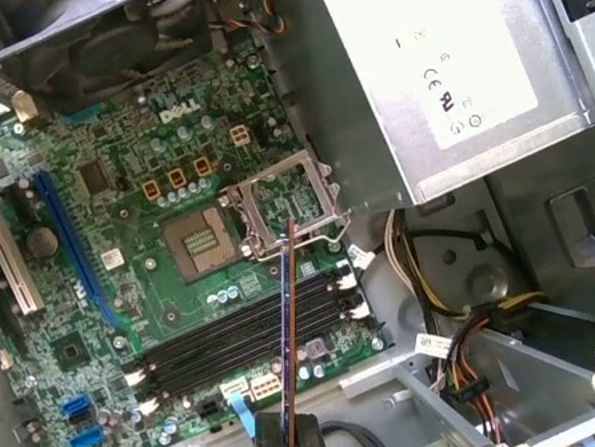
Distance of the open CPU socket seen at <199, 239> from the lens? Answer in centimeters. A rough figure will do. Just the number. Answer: 34
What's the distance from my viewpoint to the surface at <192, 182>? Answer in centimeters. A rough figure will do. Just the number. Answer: 35
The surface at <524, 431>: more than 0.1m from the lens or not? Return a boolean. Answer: true
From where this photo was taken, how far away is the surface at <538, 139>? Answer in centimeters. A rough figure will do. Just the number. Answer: 22
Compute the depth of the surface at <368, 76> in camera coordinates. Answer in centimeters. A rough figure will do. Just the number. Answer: 21
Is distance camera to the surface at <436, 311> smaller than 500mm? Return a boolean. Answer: true
